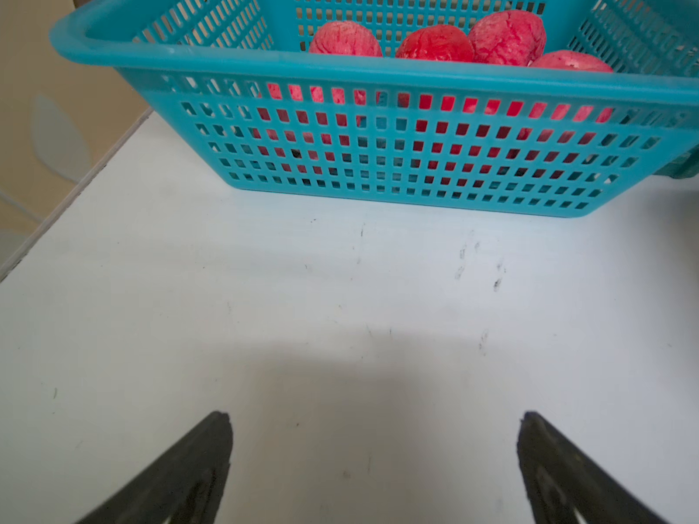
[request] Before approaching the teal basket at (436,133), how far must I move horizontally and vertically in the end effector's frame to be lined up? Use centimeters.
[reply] Right: 3.3 centimeters, then up: 7.3 centimeters
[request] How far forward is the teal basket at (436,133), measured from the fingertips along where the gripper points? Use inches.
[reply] 4.3 inches
